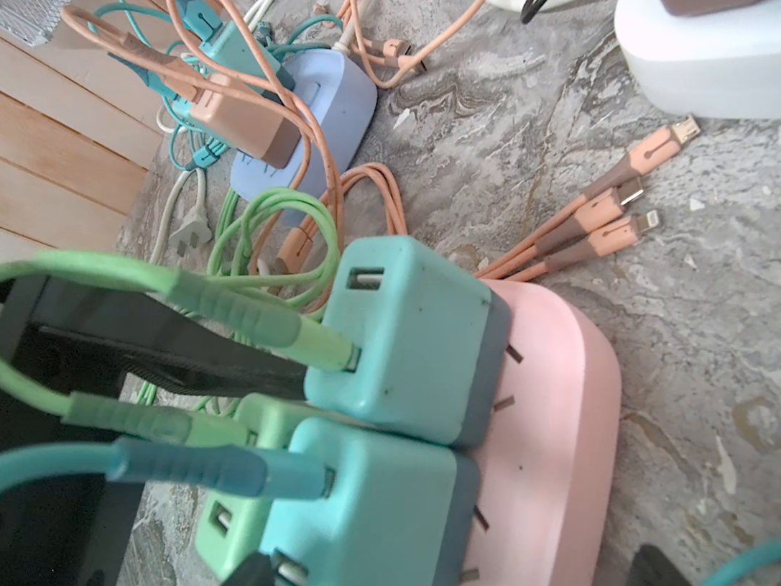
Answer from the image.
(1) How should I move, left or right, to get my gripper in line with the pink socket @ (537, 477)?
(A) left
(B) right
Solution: B
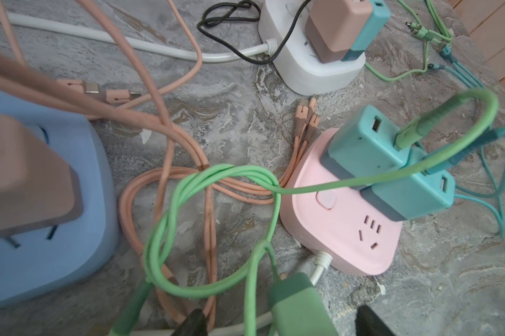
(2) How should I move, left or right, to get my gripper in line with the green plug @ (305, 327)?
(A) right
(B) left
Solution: A
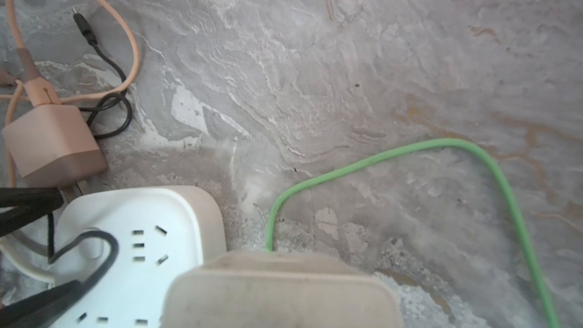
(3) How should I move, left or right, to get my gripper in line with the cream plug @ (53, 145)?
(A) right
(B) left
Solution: B
